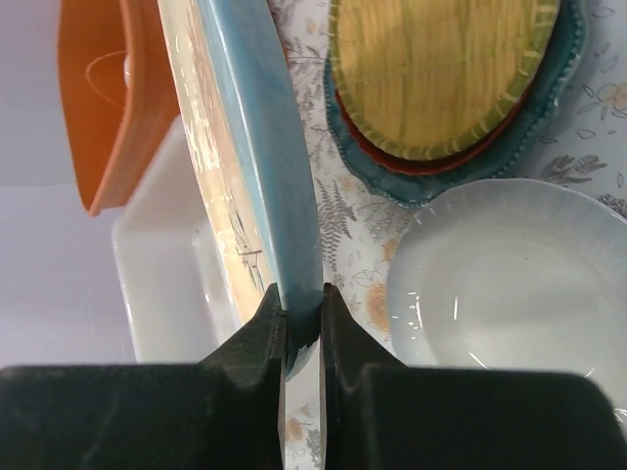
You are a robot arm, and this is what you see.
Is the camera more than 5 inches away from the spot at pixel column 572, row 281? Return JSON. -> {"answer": true}
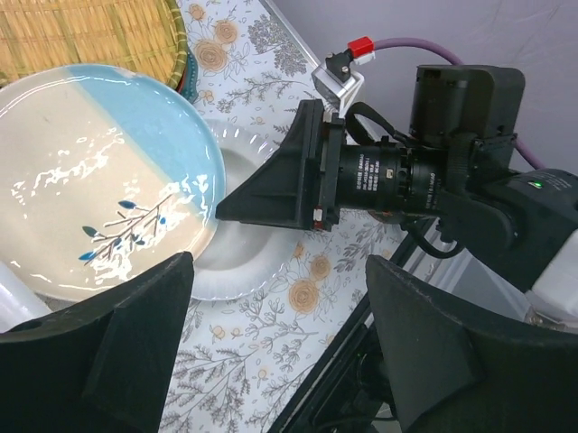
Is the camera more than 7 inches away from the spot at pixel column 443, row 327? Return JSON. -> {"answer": false}
